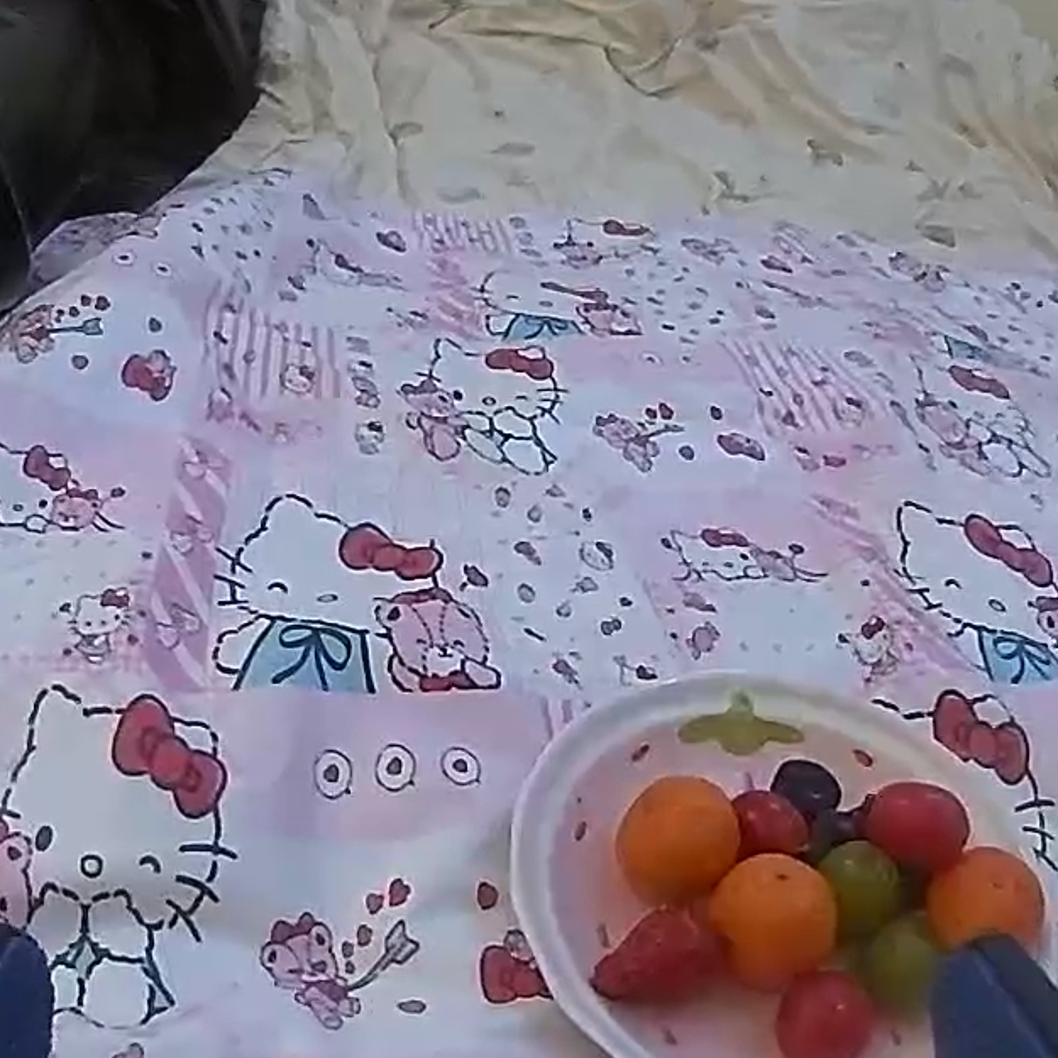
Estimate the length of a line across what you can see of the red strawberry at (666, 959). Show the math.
Actual span ≈ 3.4 cm
Opposite edges: (626, 1000), (703, 923)
Apparent span = sqrt((703 - 626)^2 + (1000 - 923)^2) = 109 px
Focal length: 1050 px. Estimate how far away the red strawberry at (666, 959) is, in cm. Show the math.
Depth = focal length * actual span / apparent span = 1050 * 3.4 / 109 = 32.8 cm
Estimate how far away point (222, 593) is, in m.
0.421
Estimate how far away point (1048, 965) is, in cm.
32.4
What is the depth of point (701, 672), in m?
0.430
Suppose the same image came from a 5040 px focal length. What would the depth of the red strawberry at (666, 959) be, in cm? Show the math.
Depth = focal length * actual span / apparent span = 5040 * 3.4 / 109 = 157.2 cm
